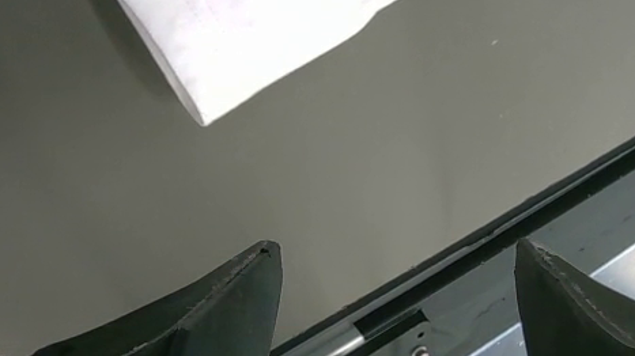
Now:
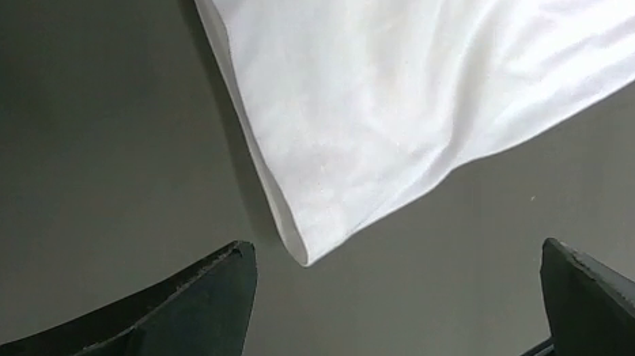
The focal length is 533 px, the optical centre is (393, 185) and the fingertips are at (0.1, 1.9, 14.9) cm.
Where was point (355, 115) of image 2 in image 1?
out of view
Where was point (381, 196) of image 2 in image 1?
[289, 39]
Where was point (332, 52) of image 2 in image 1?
out of view
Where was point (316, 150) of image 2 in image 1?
out of view
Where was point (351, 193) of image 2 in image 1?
[248, 34]
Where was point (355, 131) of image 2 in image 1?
out of view
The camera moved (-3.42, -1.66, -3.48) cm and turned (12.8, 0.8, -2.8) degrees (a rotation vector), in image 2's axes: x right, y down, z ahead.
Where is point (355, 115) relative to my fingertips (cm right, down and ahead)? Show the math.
Match in image 1: out of view, so can't triangulate
Estimated depth ≈ 22.1 cm
Right of the camera = (x − centre x) × depth ÷ focal length = (355 − 393) × 22.1 ÷ 533 = -1.6 cm
Down from the camera = (y − centre y) × depth ÷ focal length = (115 − 185) × 22.1 ÷ 533 = -2.9 cm
From the fingertips = (right, down, depth) − fingertips = (-1.6, -2.9, 22.1) − (0.1, 1.9, 14.9) = (-1.7, -4.8, 7.2) cm
Is that point where the fingertips would close? no
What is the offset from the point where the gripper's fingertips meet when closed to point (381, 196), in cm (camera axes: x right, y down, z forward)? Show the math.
Match in image 1: (289, 39)
Lens distortion: small
Without the rotation = (289, 39) rotated by (-12.8, -0.8, 2.8) degrees = (289, 156)
Parallax in x = 289 − 381 = -92 px
Pixels from centre = 289 − 393 = -104 px
Depth = (focal length × move right − pixels from centre × move ahead) ÷ parallax = (533 × (-3.42) − (-104) × (-3.48)) ÷ (-92) = (-1822.86 − 361.92) ÷ (-92) = -2184.78 ÷ (-92) = 23.7 cm
Right of the camera = (x − centre x) × depth ÷ focal length = (381 − 393) × 23.7 ÷ 533 = -0.5 cm
Down from the camera = (y − centre y) × depth ÷ focal length = (196 − 185) × 23.7 ÷ 533 = 0.5 cm
From the fingertips = (right, down, depth) − fingertips = (-0.5, 0.5, 23.7) − (0.1, 1.9, 14.9) = (-0.6, -1.4, 8.8) cm
Is that point where the fingertips would close? no
